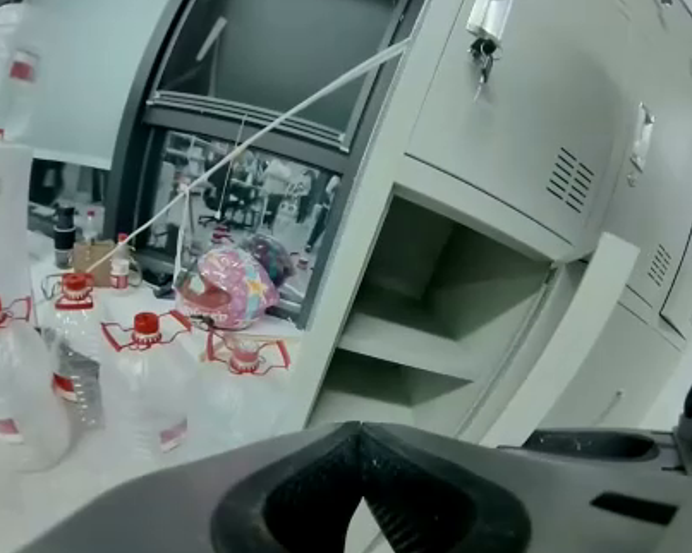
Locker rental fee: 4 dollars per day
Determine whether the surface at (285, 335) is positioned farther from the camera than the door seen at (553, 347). Yes.
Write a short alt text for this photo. A gripper faces pale lockers, one of them open, beside a white surface holding large clear bottles with red caps.
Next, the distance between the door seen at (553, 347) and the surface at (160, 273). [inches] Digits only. 52.2
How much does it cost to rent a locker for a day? Renting a locker costs 4 dollars per day.
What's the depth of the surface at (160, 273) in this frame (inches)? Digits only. 40.4
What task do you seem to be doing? Possibly opening or closing a locker door.
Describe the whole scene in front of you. A dark gripper is at the bottom of a tilted view, facing a bank of pale lockers with one compartment open to show its shelves. To the left, large clear bottles with red caps and handles stand on a white surface near a shiny pink balloon-like object. Behind them, a dark-framed window or glass panel shows a busy room with chairs and people.
